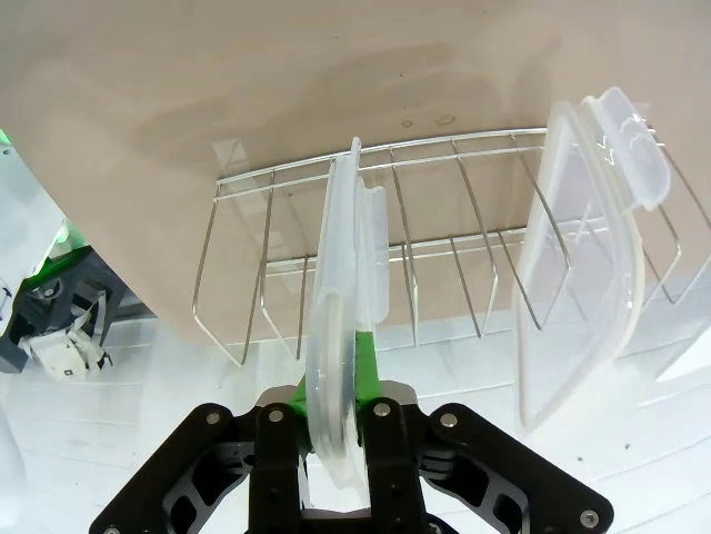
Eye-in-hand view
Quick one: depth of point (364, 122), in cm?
21.9 centimetres
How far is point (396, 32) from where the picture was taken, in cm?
17.6 centimetres
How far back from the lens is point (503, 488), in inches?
3.2 inches
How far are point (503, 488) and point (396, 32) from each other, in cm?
19.6 centimetres
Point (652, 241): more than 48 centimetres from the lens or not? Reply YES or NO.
NO
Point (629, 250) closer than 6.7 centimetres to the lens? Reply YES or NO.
NO
